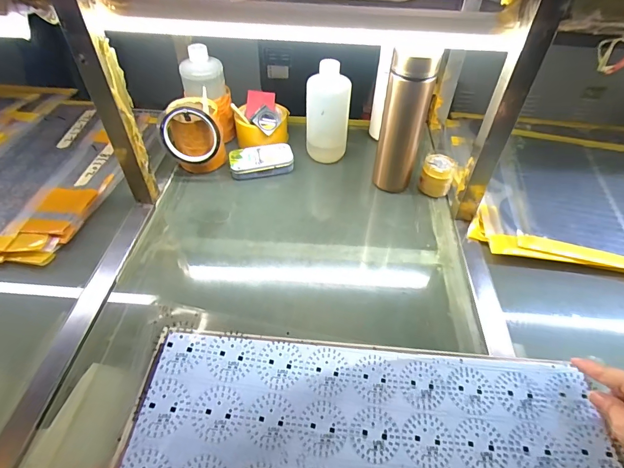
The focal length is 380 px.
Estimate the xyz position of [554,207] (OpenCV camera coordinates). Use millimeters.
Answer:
(398, -44, 614)

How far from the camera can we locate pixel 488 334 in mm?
462

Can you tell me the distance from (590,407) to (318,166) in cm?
52.2

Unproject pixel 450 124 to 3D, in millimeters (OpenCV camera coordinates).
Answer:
(299, -237, 805)

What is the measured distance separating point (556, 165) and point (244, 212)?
605mm

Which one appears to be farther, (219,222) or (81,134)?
(81,134)

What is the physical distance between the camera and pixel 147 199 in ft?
1.980

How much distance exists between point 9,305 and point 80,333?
0.491 m

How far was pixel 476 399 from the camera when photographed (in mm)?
403

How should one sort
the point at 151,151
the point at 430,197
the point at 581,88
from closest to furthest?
the point at 430,197 < the point at 151,151 < the point at 581,88

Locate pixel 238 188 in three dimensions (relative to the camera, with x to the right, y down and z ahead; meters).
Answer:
(-0.132, -0.082, 0.677)

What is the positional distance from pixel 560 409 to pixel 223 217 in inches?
20.16

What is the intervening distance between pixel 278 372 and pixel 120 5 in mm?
467

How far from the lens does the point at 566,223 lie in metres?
0.589

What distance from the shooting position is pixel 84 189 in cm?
60.9

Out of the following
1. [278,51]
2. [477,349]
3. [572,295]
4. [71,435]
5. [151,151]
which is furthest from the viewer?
[278,51]

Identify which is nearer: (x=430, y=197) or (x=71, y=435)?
(x=71, y=435)

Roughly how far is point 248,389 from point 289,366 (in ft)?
0.156

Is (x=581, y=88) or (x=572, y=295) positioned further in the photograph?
(x=581, y=88)

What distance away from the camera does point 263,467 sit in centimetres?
35.7

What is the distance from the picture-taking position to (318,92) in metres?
0.617

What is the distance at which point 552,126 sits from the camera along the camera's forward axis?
0.837 meters

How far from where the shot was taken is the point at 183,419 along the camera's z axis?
0.358 m
